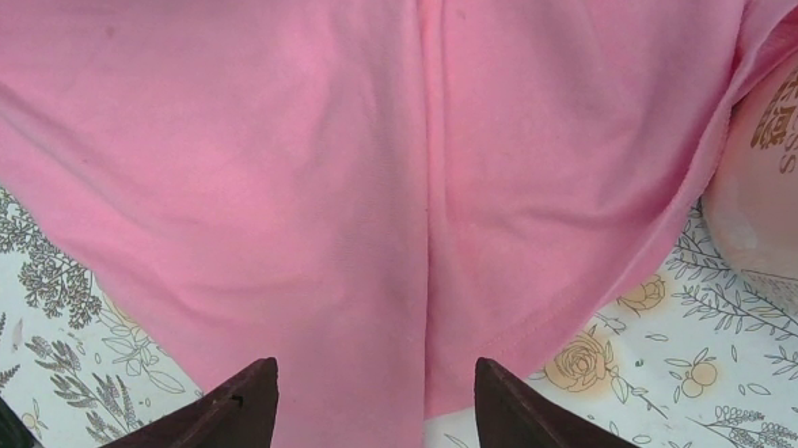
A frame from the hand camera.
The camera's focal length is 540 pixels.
closer to gripper tips (the pale labelled container at pixel (760, 193), the pink garment at pixel (371, 179))	the pink garment
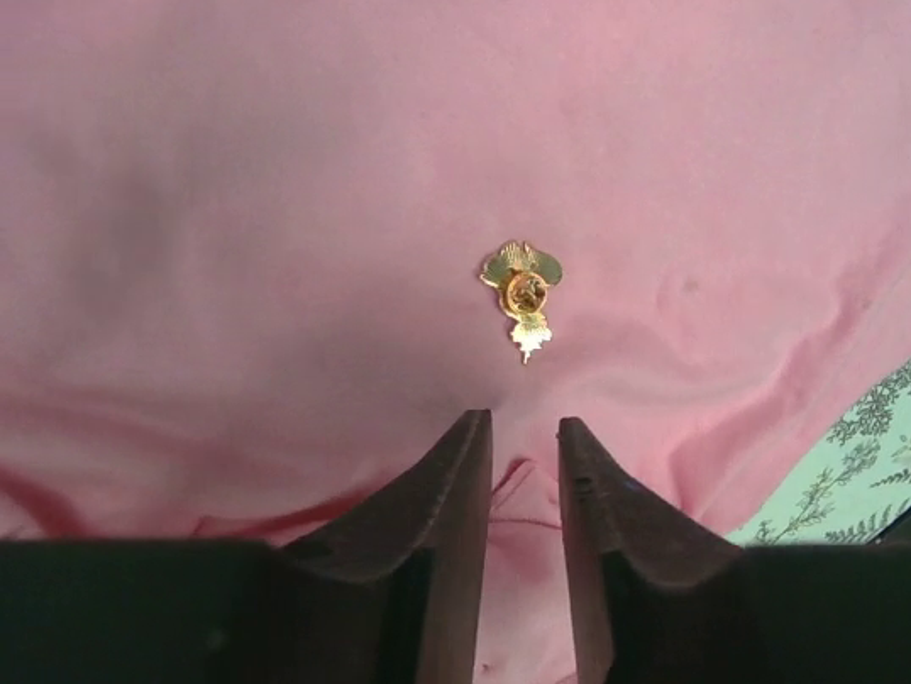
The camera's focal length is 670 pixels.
closer to gripper tips (the pink garment at pixel (776, 146), the small gold brooch at pixel (520, 273))	the small gold brooch
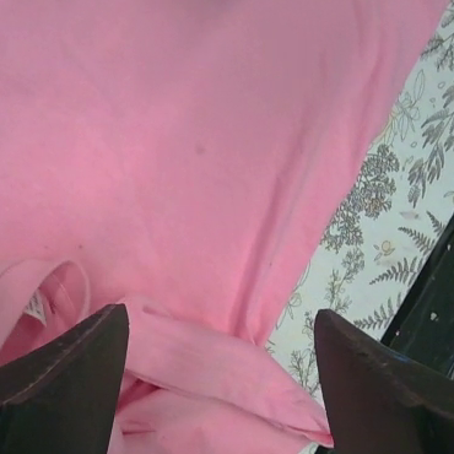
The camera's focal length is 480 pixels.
closer to gripper tips (the garment at pixel (76, 135), the white label at pixel (34, 309))	the white label
